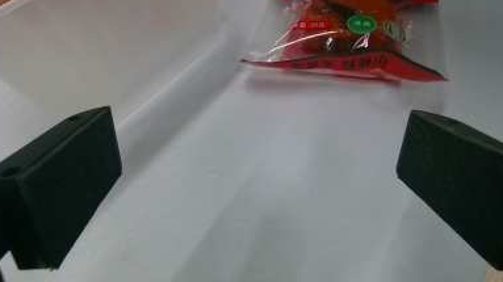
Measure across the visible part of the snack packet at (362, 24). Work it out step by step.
Actual size ~ 12.3 cm
Endpoints: (262, 24), (436, 24)
Size in pixels = 436 - 262 = 174 px
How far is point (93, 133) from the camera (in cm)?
7.7
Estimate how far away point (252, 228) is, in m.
0.136
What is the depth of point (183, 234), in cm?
13.9
